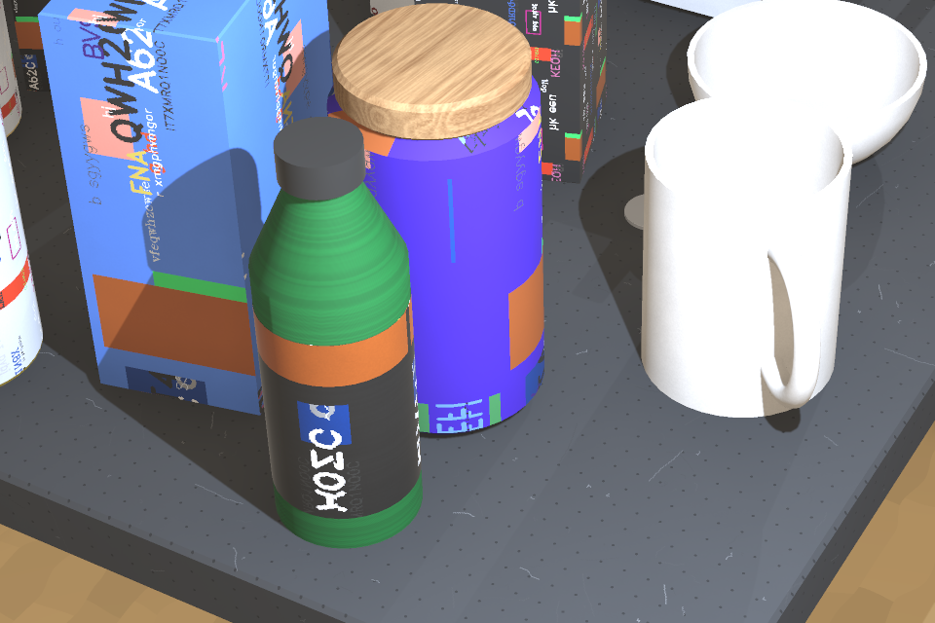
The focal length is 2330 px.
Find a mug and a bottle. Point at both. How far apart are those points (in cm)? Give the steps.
Mug: pixel (743, 258), depth ≈ 85.0 cm
Bottle: pixel (335, 345), depth ≈ 78.9 cm
Offset in the image plane ≈ 14.9 cm
Depth offset = 85.0 - 78.9 = 6.1 cm
Straight-line distance = √(offset in the image plane² + depth offset²) = √(14.9² + 6.1²) = 16.1 cm
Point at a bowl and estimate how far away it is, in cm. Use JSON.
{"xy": [815, 63], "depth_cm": 106.2}
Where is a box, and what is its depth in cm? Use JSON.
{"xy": [178, 174], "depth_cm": 84.4}
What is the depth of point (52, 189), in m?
1.032
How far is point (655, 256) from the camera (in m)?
0.877
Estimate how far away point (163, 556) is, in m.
0.859
